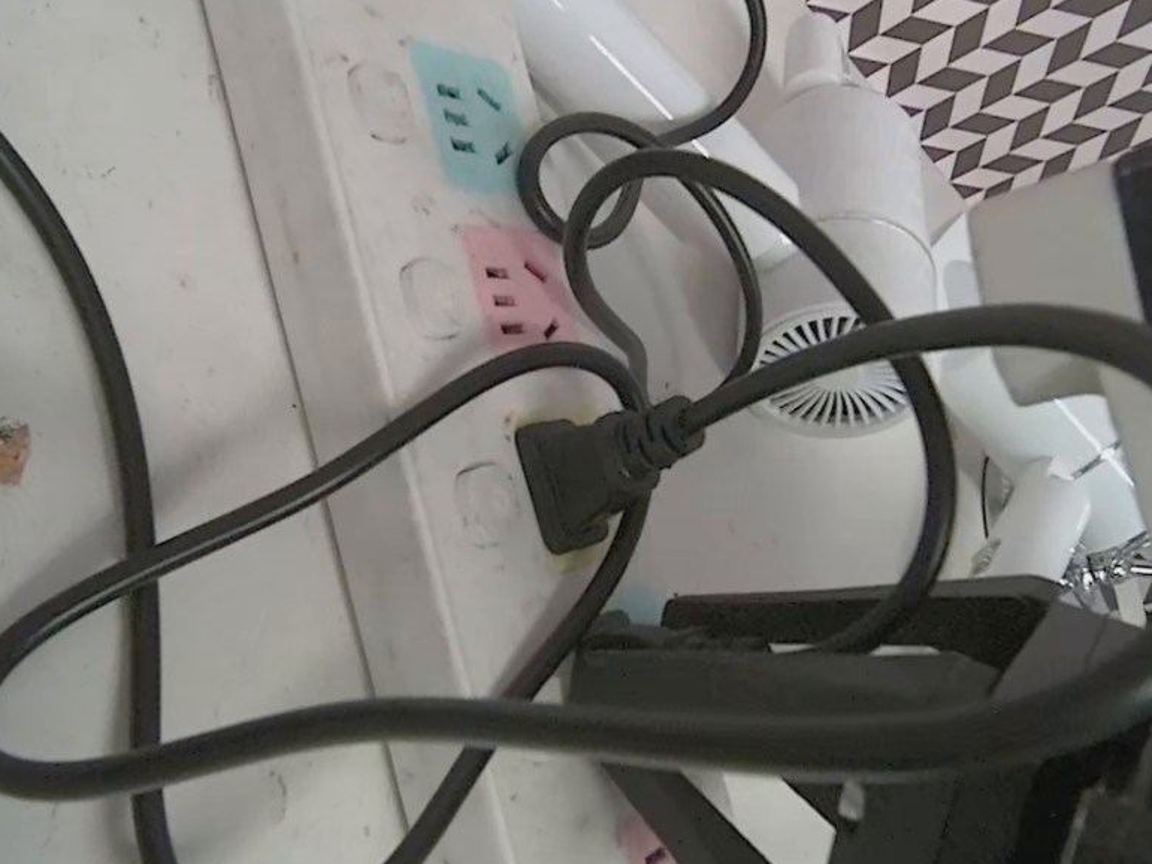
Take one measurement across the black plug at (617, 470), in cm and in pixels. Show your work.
True span ~ 3.7 cm
Edges: (528, 493), (692, 452)
Apparent span = sqrt((692 - 528)**2 + (493 - 452)**2) = 169 px
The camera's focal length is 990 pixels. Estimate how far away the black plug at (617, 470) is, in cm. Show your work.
Depth = focal length * true span / apparent span = 990 * 3.7 / 169 = 21.7 cm
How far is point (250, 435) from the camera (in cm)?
21.4
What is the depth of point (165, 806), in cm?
17.9
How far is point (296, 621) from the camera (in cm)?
20.9
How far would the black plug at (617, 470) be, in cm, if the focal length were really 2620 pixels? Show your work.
Depth = focal length * true span / apparent span = 2620 * 3.7 / 169 = 57.4 cm
